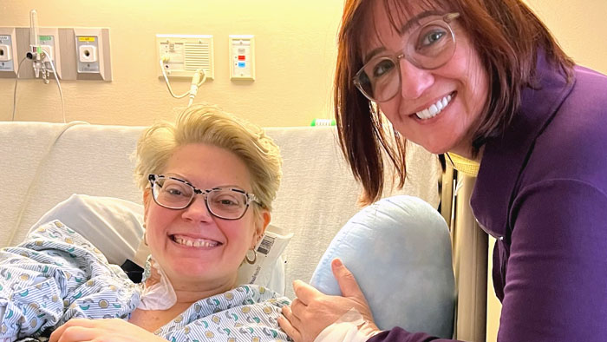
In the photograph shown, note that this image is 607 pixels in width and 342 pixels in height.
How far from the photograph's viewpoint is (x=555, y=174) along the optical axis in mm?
695

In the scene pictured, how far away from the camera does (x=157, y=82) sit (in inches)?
92.4

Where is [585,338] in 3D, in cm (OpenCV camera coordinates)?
(31, 18, 67)

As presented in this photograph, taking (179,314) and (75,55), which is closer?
(179,314)

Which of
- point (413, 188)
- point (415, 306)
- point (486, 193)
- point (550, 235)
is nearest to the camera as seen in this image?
point (550, 235)

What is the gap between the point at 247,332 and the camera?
122 centimetres

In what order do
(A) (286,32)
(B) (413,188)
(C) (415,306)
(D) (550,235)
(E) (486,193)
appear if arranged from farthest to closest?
1. (A) (286,32)
2. (B) (413,188)
3. (C) (415,306)
4. (E) (486,193)
5. (D) (550,235)

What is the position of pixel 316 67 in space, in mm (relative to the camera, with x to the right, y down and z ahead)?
(48, -394, 2299)

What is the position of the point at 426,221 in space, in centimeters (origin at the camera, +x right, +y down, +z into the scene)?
(25, 11, 126)

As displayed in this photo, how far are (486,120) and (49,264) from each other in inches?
38.8

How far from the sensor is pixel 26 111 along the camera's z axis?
2.39m

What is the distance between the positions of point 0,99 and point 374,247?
1824 millimetres

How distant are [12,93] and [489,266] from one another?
6.59ft

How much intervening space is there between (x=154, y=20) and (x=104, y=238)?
1.03 metres

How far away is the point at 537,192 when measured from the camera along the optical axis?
712 mm

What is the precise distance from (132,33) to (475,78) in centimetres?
177

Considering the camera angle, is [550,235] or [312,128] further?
[312,128]

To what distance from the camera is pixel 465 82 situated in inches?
34.4

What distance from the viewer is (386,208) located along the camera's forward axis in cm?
128

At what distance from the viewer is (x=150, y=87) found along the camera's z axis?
2.35 meters

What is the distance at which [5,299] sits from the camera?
3.86ft

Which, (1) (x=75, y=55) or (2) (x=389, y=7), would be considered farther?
(1) (x=75, y=55)

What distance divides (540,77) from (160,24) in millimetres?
1780
